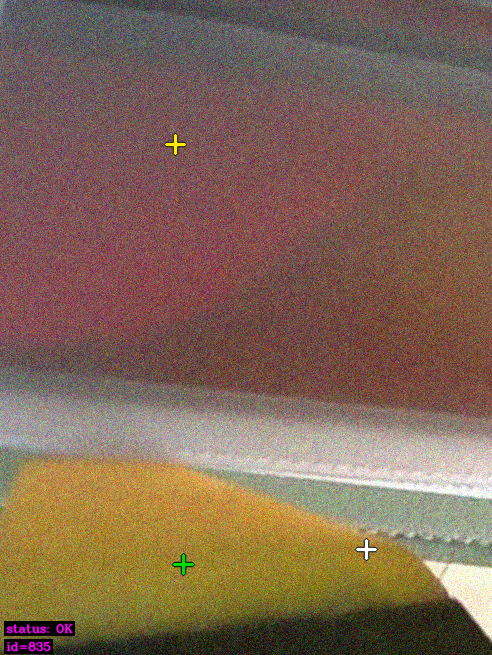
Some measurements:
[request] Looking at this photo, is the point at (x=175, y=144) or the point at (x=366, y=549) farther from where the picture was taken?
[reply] the point at (x=175, y=144)
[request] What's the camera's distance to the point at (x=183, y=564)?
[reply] about 6.2 centimetres
